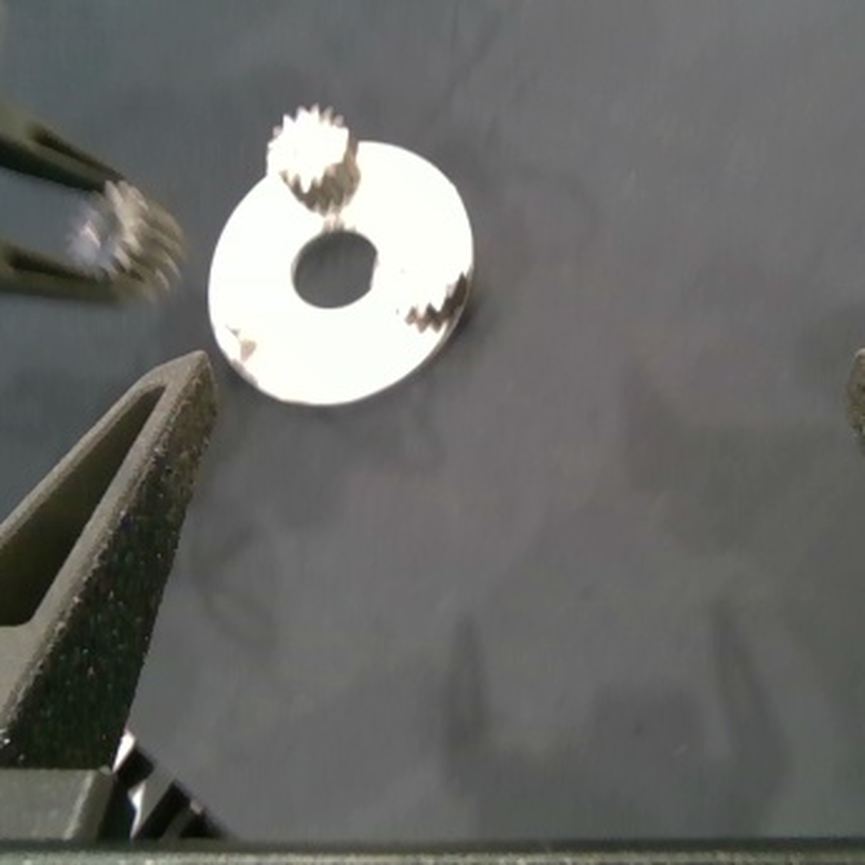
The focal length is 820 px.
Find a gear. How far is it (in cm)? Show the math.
Position in the image: (312, 141)
Edge pixels: (284, 122), (351, 190)
Size in the image = √((351 − 284)² + (190 − 122)²) = 95 px
Real size ≈ 4.6 cm
Distance = focal length × real size ÷ size in the image = 820 × 4.6 ÷ 95 = 39.7 cm
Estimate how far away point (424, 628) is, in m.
0.36
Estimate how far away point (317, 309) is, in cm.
41.0
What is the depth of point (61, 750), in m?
0.07
